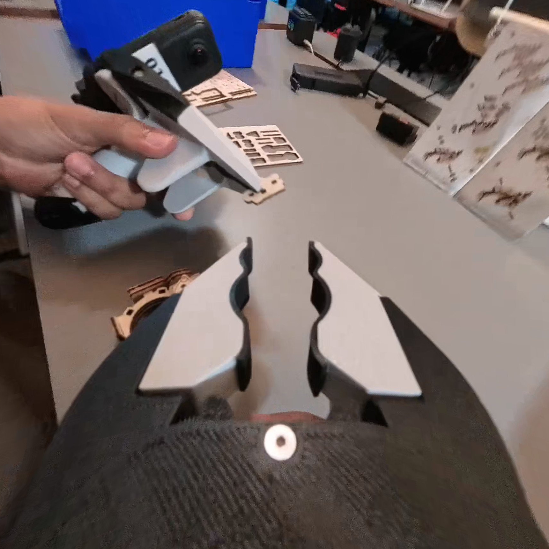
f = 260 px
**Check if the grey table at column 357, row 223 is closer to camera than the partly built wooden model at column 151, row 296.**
no

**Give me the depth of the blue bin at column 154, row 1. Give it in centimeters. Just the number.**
35.0

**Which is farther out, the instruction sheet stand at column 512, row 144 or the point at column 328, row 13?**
point at column 328, row 13

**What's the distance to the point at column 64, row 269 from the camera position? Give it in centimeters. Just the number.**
19.8

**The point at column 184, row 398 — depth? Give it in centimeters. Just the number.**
6.4

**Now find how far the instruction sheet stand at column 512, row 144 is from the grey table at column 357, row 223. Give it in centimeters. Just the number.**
20.3

